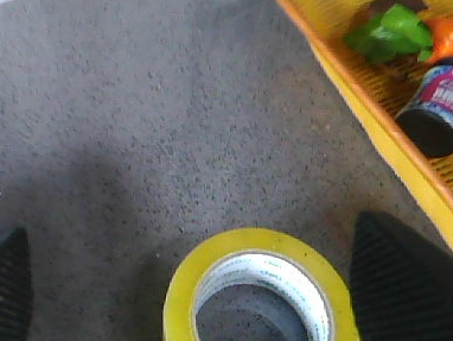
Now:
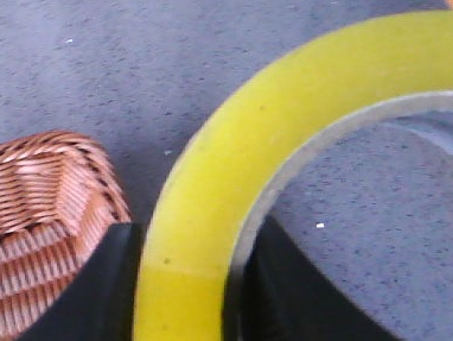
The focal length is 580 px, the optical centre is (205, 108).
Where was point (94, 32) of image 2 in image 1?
out of view
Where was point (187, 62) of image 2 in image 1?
[55, 102]
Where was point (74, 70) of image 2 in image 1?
out of view
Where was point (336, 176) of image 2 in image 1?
[206, 197]
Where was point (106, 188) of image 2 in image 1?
out of view
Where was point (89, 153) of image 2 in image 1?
out of view
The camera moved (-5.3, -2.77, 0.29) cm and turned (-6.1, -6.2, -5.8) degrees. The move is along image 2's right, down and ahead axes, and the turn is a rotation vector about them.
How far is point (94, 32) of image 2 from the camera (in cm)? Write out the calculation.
In image 1: out of view, so can't triangulate
Depth by eye ~ 50.3 cm
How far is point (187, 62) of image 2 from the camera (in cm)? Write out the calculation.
In image 1: (55, 102)
Lens distortion: small
Without the rotation = (55, 102) rotated by (6.1, 6.2, 5.8) degrees = (124, 29)
Disparity in x = 124 - 187 = -63 px
Pixels from centre = 124 - 205 = -81 px
Depth = (focal length * move right - pixels from centre * move ahead) / disparity = (580 * (-5.3) - (-81) * 0.29) / (-63) = (-3074 - (-23.49)) / (-63) = -3050.51 / (-63) = 48.4 cm
